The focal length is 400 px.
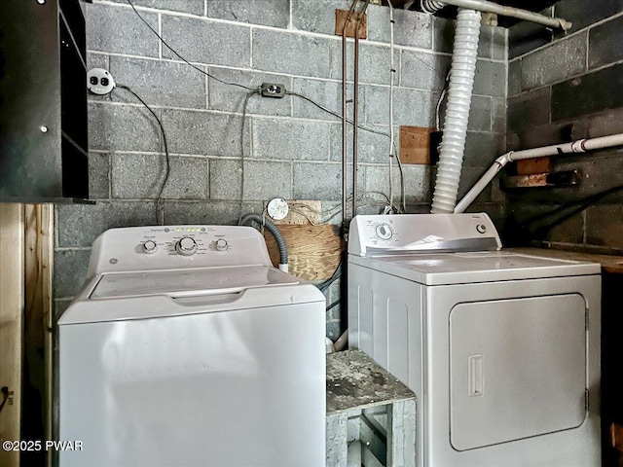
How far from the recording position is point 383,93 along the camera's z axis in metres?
2.00

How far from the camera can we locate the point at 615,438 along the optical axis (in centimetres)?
138

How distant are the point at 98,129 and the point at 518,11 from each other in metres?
2.01

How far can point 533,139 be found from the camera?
6.88ft

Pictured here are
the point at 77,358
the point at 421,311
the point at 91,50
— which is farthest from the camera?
the point at 91,50

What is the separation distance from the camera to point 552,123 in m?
2.00

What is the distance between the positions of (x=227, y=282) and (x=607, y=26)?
6.44ft

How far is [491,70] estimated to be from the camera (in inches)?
87.6

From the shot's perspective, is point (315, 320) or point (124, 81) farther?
point (124, 81)

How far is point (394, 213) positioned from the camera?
2041mm

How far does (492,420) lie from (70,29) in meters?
1.86

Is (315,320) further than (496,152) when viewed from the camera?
No

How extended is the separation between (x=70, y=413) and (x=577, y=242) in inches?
82.4

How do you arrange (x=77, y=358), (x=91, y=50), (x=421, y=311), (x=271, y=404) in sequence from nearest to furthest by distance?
(x=77, y=358), (x=271, y=404), (x=421, y=311), (x=91, y=50)

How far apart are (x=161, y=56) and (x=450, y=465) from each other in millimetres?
1884

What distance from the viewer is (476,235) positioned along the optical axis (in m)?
1.85

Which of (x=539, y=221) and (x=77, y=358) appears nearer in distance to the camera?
(x=77, y=358)

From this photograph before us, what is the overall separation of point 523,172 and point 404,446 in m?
1.52

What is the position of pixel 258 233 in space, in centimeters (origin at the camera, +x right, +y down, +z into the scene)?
(-21, 0, 160)

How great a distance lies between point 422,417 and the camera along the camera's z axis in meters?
1.24

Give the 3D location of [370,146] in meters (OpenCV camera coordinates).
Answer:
(0.30, -0.44, 2.00)

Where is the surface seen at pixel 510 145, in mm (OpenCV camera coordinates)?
(1128, -499, 2242)

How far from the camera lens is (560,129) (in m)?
1.95
